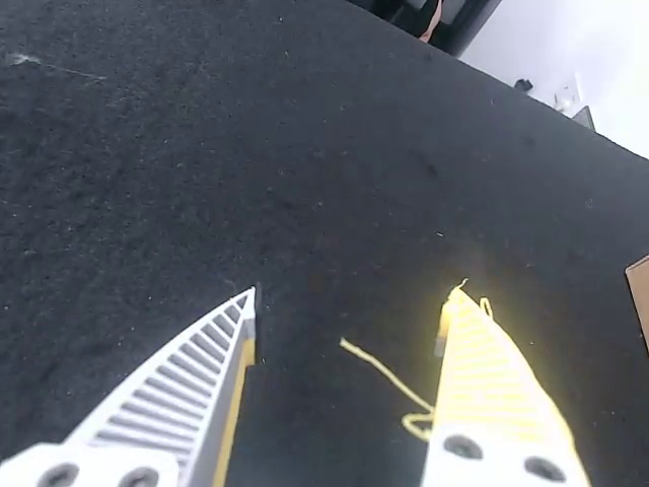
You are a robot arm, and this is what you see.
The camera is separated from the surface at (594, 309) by 10.9 inches.
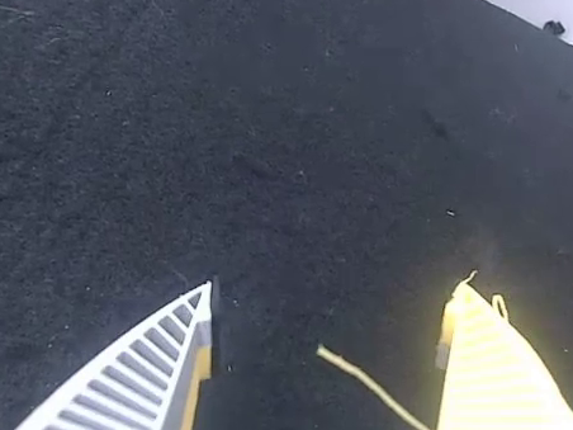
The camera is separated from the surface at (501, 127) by 12.4 inches.
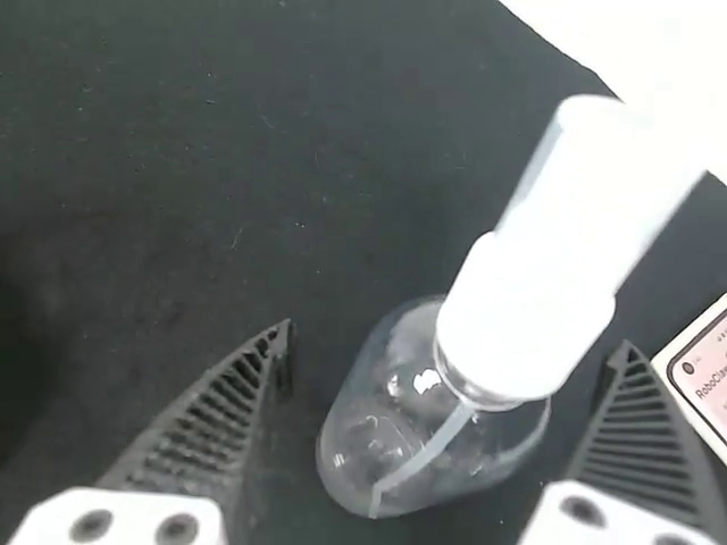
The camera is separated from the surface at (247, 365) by 4.5 inches.
